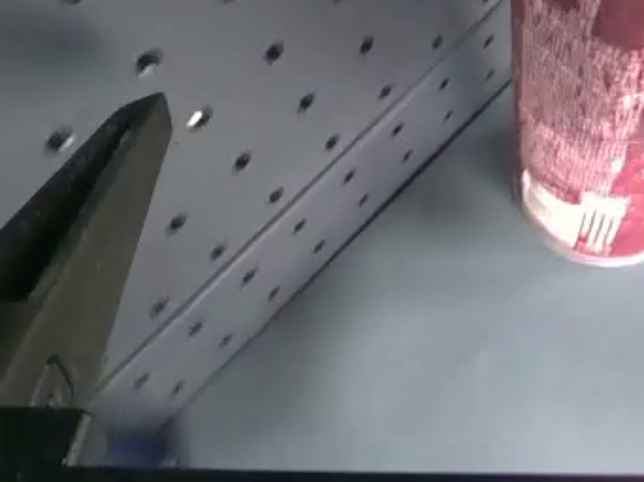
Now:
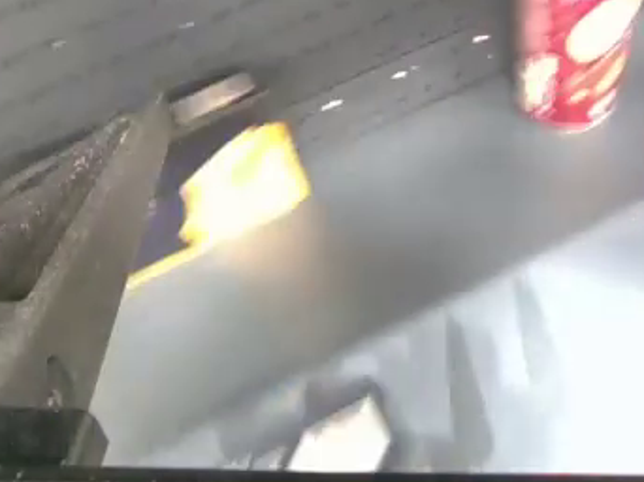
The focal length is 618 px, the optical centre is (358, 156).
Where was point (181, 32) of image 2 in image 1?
out of view
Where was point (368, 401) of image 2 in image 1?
out of view
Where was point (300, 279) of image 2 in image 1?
out of view
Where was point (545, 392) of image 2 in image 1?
out of view
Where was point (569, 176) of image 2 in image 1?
out of view
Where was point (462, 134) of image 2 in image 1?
[458, 271]
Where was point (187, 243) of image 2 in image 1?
out of view
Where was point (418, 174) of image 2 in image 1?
[406, 389]
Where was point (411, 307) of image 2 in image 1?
out of view
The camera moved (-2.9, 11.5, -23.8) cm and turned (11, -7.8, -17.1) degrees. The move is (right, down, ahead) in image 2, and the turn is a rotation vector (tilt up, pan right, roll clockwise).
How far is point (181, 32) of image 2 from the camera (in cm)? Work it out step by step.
Match in image 1: out of view, so can't triangulate
Depth by eye ≈ 35.1 cm
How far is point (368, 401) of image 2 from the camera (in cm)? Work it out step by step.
Match in image 1: out of view, so can't triangulate
Depth by eye ≈ 33.6 cm
